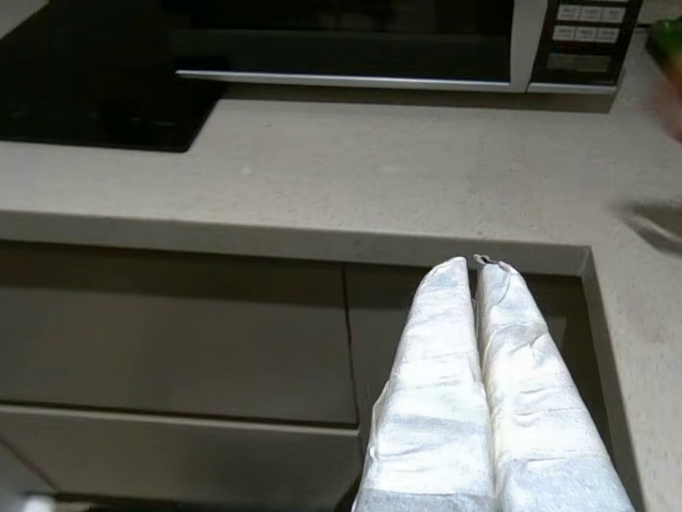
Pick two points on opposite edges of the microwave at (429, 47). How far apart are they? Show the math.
Actual span: about 47.2 cm
Opposite edges: (171, 47), (627, 47)
Apparent span = 627 - 171 = 456 px
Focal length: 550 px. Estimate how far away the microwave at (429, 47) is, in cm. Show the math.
Distance = focal length * actual span / apparent span = 550 * 47.2 / 456 = 56.9 cm
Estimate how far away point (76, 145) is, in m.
0.59
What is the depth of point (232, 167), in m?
0.56
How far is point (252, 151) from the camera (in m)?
0.58
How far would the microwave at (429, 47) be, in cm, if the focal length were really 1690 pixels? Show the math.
Distance = focal length * actual span / apparent span = 1690 * 47.2 / 456 = 174.9 cm
